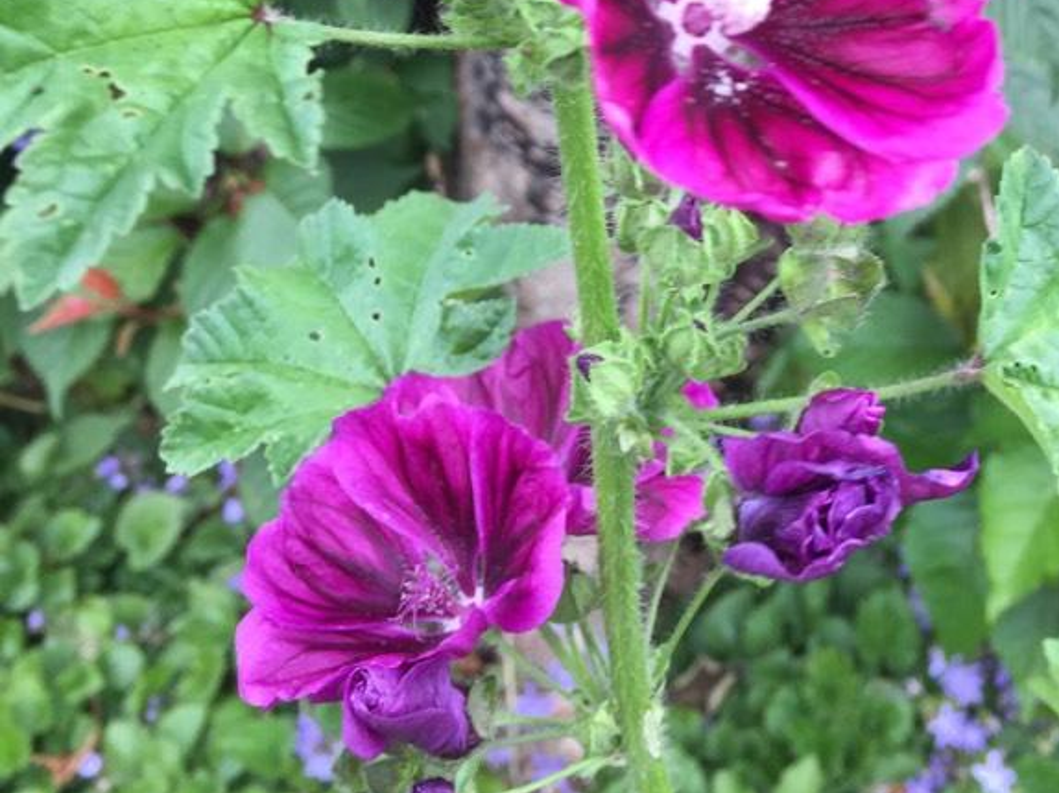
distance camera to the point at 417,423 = 29 cm
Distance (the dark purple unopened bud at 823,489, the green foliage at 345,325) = 9 cm
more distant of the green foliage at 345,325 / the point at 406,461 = the green foliage at 345,325
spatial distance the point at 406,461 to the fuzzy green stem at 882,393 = 6 cm
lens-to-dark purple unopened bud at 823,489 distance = 28 cm
